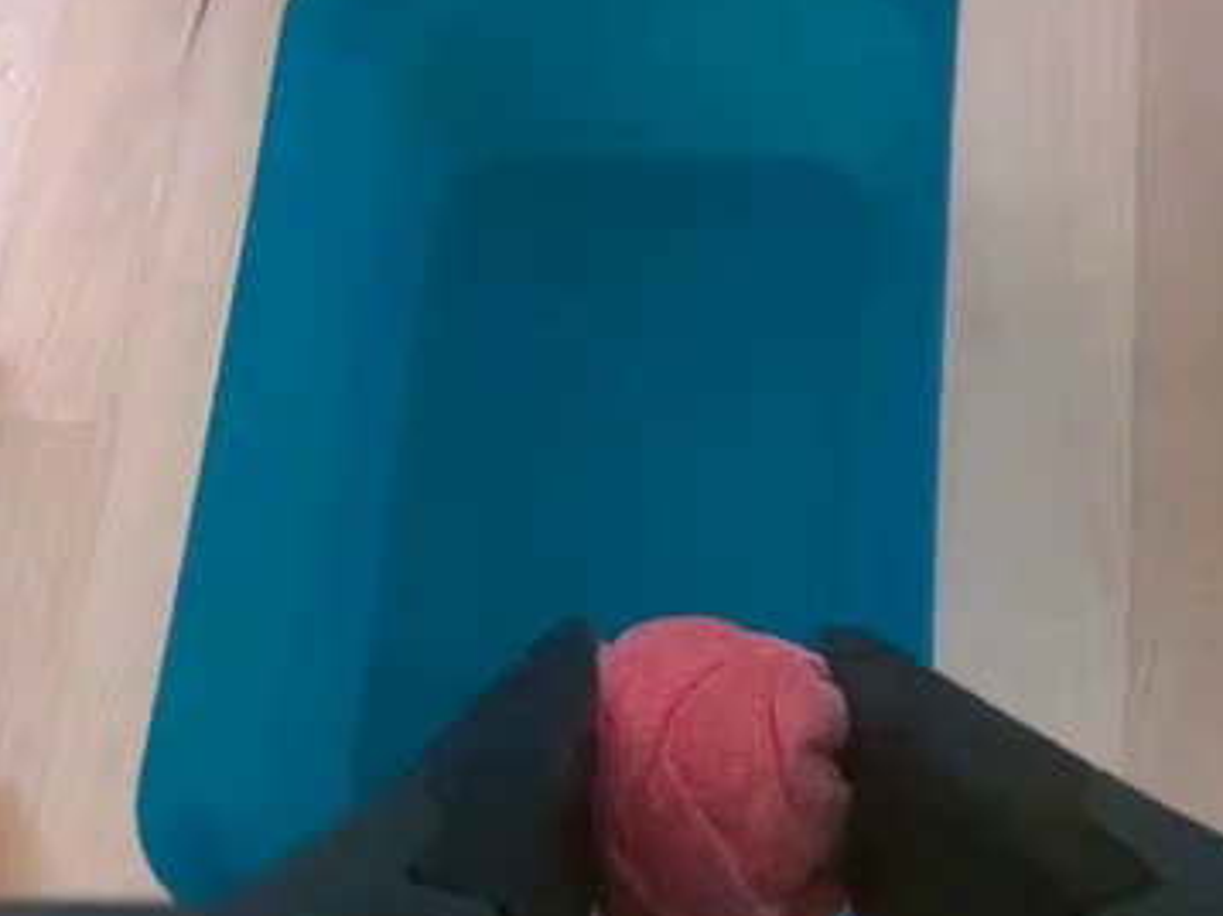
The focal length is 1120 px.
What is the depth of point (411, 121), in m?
0.243
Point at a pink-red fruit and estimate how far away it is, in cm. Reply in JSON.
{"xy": [715, 787], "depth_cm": 8.9}
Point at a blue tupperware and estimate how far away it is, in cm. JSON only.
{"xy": [524, 312], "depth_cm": 26.8}
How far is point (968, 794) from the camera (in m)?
0.073
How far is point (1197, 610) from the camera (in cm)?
23.0
